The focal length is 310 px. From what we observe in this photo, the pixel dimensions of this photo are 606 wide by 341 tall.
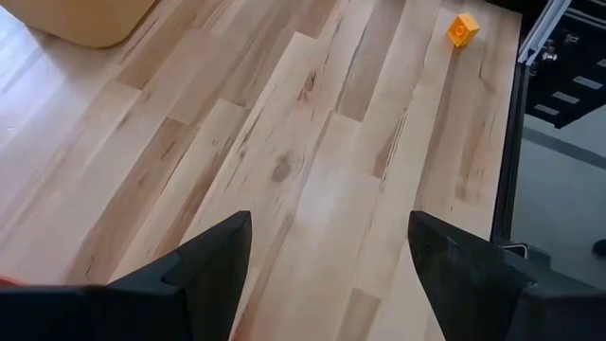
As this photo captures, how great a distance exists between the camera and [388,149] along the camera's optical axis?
378 mm

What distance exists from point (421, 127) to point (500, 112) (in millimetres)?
121

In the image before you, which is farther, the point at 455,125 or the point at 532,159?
the point at 532,159

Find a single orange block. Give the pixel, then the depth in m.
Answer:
(463, 29), 0.435 m

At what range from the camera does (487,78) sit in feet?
1.431

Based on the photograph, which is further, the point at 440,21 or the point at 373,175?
the point at 440,21

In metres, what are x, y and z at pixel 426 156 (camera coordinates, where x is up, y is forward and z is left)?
(0.020, 0.379, -0.151)

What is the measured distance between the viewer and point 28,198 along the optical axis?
12.38 inches

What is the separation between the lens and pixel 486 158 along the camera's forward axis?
0.388m

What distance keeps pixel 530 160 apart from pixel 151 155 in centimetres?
158.2

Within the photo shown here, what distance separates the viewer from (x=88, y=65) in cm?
37.7

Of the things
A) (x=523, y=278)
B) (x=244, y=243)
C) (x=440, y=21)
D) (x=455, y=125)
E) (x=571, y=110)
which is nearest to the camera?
(x=523, y=278)

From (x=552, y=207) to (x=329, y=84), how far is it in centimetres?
139.8

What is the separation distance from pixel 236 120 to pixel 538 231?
141.1 centimetres

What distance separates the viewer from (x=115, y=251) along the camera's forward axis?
1.001 ft

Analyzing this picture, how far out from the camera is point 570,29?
500 mm

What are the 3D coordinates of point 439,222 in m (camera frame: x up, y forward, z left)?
(-0.015, 0.096, -0.042)

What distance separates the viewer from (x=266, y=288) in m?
0.308
